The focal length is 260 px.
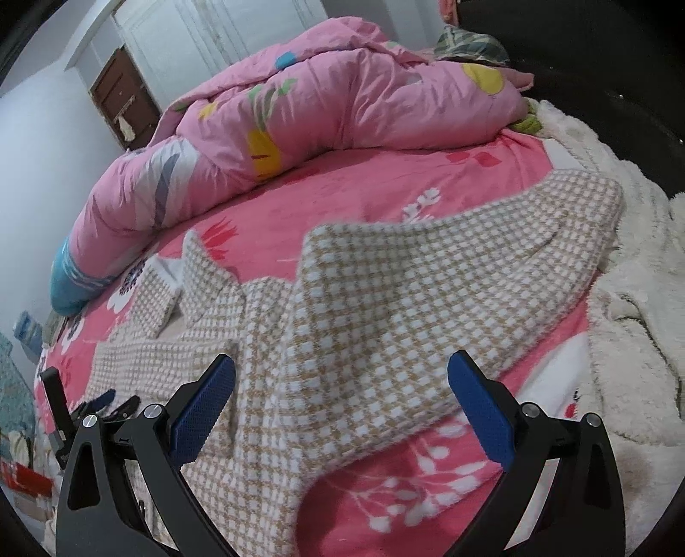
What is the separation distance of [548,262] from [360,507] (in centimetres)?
24.6

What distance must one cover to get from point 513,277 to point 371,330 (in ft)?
0.423

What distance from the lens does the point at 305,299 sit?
0.572 feet

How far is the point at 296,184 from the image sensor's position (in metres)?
0.472

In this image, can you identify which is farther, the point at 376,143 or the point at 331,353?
the point at 376,143

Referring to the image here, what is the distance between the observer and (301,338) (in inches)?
6.53

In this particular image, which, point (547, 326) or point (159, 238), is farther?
point (159, 238)

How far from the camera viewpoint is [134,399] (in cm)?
24.3

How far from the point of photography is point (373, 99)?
0.371 m

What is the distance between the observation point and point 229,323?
0.890ft

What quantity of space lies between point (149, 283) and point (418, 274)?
0.422 meters

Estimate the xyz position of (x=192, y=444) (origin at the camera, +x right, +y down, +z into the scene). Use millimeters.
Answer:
(-48, 53, 64)

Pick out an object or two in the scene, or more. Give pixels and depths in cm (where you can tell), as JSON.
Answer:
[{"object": "sleeve", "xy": [471, 257], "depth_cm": 21.3}, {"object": "bunched pink quilt", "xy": [326, 107], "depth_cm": 39.2}, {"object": "cream fleece blanket", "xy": [634, 274]}]

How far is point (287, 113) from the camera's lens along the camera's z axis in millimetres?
392

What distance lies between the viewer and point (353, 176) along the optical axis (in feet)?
1.366

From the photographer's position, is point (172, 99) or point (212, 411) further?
point (172, 99)

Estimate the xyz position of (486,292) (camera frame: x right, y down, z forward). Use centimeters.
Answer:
(11.9, 0.7, 19.0)

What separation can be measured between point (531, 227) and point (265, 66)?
0.604 meters
